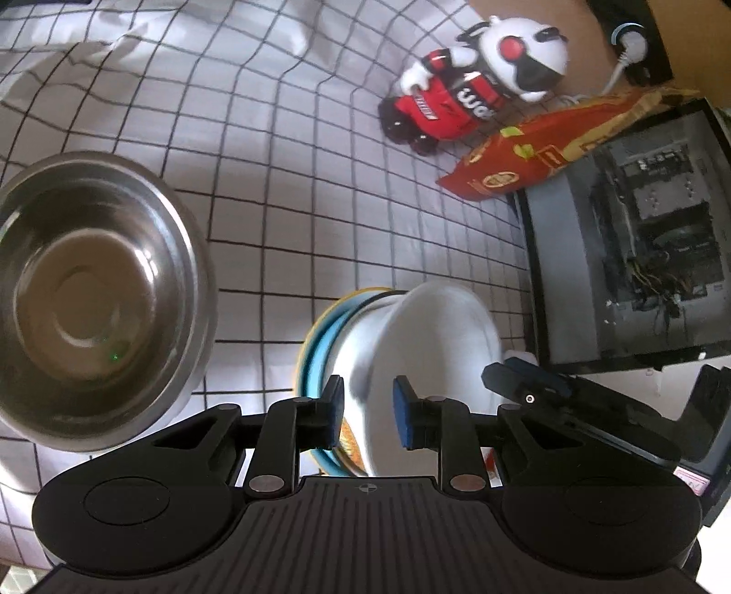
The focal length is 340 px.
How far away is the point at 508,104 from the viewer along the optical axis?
12.01 inches

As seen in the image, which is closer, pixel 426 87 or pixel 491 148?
pixel 426 87

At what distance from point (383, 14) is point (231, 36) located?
18.3 centimetres

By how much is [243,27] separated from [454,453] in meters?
0.363

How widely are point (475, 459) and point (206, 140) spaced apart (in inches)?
11.67

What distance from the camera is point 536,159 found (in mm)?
338

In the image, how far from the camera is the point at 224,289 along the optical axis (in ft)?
0.793

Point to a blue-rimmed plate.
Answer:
(320, 361)

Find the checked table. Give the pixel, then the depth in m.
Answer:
[283, 192], 0.286 m

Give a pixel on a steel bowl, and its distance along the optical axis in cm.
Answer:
(96, 293), 17.4 cm

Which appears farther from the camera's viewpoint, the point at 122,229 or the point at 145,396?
the point at 122,229

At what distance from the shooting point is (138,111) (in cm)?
20.4

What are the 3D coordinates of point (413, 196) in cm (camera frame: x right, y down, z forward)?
(5.3, -12.6, 39.3)

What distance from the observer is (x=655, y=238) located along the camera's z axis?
0.340 meters

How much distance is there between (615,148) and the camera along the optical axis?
0.380 m

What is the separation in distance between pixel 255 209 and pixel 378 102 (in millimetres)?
239

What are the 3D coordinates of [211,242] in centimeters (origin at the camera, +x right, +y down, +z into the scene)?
(-12.2, -4.5, 24.0)

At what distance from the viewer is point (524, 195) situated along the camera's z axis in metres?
0.518

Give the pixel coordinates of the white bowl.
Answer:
(439, 338)

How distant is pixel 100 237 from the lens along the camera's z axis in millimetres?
172

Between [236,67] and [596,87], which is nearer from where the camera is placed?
[236,67]
